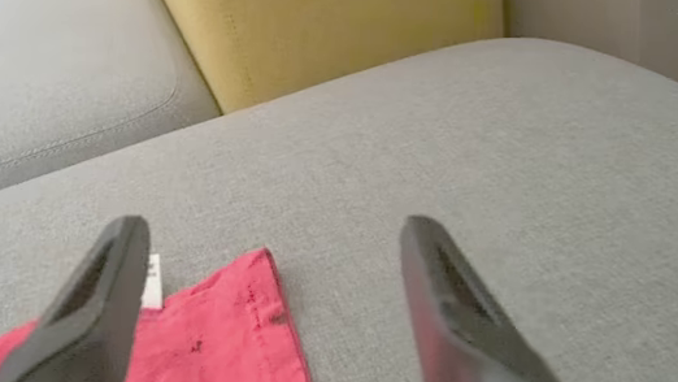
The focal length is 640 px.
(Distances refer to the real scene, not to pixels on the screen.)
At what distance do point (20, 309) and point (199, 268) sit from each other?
9.8 centimetres

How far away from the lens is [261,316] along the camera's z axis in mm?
286

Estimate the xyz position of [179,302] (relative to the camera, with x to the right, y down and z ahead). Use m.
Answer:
(-0.076, 0.054, 0.303)

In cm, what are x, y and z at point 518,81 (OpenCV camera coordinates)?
(12.6, -7.7, 46.8)

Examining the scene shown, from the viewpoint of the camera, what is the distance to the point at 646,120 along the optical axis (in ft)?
1.292

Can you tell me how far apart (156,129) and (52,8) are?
0.531 metres

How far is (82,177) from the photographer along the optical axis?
1.512 feet

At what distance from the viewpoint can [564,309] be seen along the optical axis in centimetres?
27.5

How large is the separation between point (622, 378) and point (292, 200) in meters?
0.192

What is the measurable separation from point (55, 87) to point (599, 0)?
57.4 cm

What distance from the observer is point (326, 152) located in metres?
0.417

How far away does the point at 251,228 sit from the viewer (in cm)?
35.6

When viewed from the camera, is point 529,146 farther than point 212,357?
Yes

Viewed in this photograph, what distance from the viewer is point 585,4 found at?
23.65 inches

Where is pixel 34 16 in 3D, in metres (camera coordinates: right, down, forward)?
(-0.508, -0.293, 1.022)

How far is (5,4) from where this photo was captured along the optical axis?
1.149 meters

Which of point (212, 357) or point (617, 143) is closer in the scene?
point (212, 357)

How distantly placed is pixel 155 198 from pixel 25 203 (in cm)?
11.3

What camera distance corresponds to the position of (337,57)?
65.1 cm

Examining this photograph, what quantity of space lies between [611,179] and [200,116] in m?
0.490
